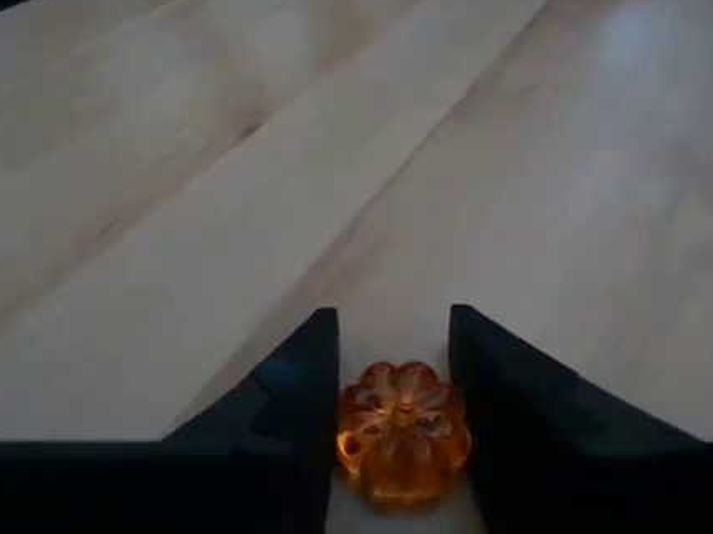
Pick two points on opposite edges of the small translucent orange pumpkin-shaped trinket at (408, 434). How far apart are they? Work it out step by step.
Actual size ≈ 2.1 cm
Edge pixels: (336, 438), (468, 432)
Size in the image = √((468 - 336)² + (438 - 432)²) = 132 px
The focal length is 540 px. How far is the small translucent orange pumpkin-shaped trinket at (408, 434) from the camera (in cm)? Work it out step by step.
Distance from the camera = focal length · actual size / size in the image = 540 · 2.1 / 132 = 8.6 cm
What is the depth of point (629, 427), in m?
0.06
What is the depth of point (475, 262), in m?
0.11
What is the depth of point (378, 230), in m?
0.12
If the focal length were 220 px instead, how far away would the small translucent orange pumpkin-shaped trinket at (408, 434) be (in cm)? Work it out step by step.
Distance from the camera = focal length · actual size / size in the image = 220 · 2.1 / 132 = 3.5 cm
